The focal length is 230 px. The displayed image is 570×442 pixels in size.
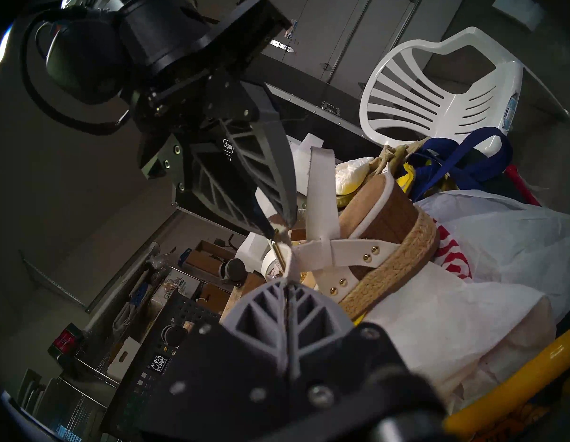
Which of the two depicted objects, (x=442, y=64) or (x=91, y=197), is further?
(x=91, y=197)

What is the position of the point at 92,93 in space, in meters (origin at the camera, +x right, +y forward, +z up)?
(-0.092, 0.091, 0.060)

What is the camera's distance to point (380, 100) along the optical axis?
1038 millimetres

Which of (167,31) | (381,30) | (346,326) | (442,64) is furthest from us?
(381,30)

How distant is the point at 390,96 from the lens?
1.013 metres

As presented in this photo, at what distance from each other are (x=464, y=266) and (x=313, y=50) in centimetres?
315.0

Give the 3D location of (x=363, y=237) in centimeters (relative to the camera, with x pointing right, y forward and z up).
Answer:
(5.4, 15.7, -1.1)

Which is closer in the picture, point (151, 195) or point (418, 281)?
point (418, 281)

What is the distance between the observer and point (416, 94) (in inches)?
40.14

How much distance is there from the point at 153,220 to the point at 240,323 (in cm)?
348.5

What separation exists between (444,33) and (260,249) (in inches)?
122.99

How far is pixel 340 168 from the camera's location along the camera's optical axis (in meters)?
0.325

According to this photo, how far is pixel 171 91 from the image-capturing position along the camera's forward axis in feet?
0.378

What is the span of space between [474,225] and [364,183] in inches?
7.03

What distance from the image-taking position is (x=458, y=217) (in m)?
0.165

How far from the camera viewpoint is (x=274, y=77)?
119.6 centimetres

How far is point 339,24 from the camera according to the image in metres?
2.280

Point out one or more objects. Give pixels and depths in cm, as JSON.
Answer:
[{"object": "gold buckle", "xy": [277, 246], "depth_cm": 15.2}]
